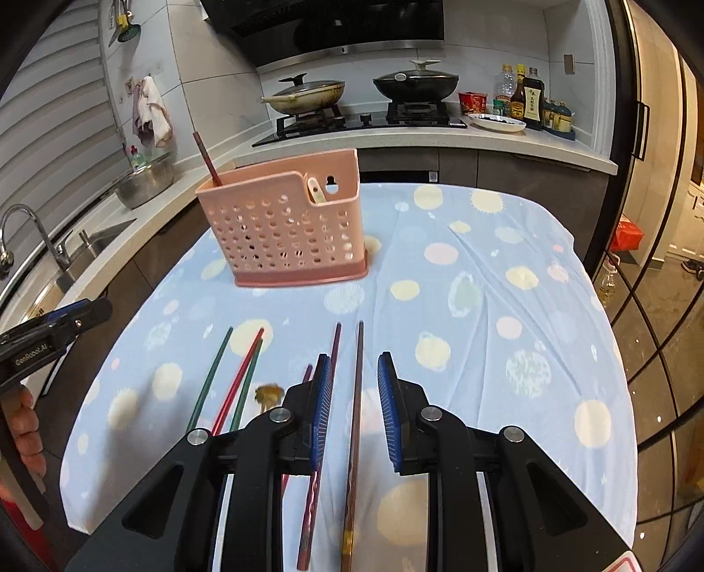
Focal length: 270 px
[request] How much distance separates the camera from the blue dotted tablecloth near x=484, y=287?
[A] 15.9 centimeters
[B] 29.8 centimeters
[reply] [B]
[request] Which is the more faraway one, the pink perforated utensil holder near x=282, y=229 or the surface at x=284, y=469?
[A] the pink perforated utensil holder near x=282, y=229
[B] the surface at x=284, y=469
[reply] [A]
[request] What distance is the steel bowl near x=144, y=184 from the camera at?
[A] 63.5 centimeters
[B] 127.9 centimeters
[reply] [A]
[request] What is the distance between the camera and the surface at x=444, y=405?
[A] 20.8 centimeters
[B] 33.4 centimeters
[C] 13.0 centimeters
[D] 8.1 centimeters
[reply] [A]
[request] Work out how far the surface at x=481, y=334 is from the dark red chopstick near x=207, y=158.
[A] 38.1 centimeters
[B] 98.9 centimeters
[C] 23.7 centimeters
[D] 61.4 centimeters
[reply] [A]
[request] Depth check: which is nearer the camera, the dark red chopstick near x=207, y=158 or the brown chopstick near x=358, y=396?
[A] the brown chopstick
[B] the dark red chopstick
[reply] [A]
